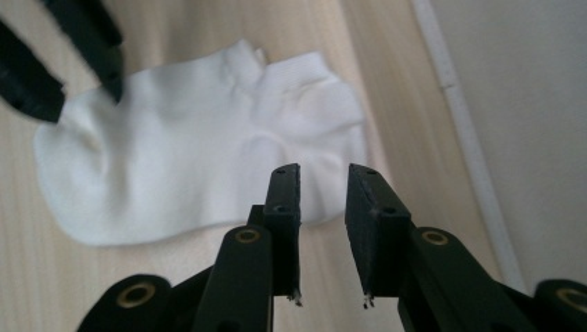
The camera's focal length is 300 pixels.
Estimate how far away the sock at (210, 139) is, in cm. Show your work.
Real span ≈ 16.6 cm
Endpoints: (36, 160), (364, 121)
Apparent span = √((364 - 36)² + (160 - 121)²) = 330 px
Depth = focal length × real span / apparent span = 300 × 16.6 / 330 = 15.1 cm
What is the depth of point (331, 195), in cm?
14.6
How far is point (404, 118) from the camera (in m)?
0.154
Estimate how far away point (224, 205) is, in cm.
14.8
